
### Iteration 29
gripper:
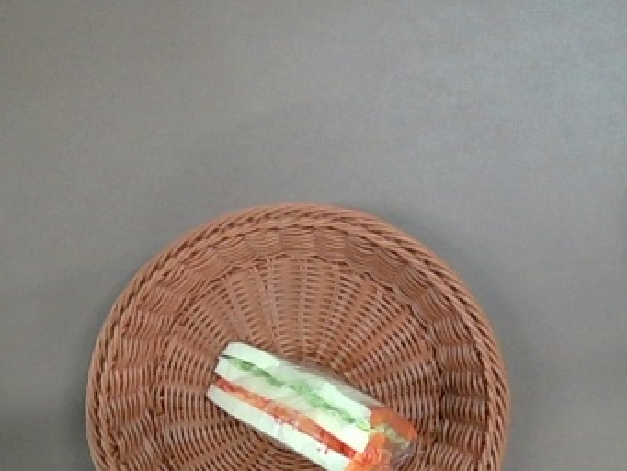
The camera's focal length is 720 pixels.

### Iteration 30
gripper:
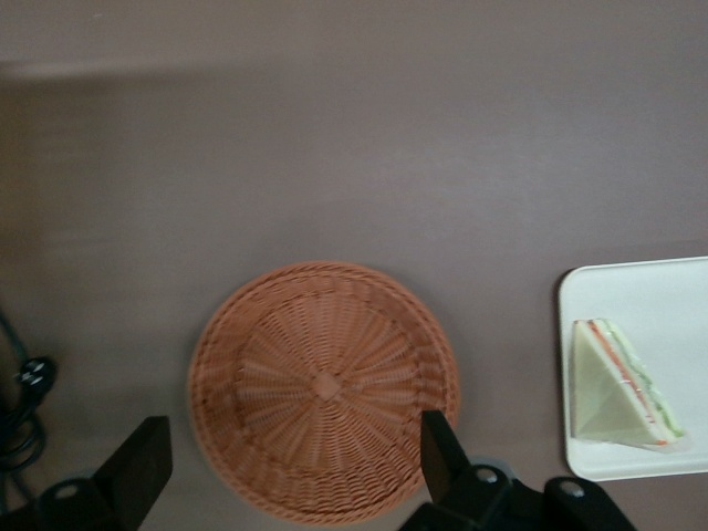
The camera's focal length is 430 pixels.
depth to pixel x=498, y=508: 0.093 metres
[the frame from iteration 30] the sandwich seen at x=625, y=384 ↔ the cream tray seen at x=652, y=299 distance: 0.130 metres
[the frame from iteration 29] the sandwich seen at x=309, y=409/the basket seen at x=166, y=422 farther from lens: the basket
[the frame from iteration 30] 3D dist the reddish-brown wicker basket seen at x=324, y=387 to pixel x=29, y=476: 0.380 metres
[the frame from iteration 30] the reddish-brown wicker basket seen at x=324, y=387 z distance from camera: 0.506 metres
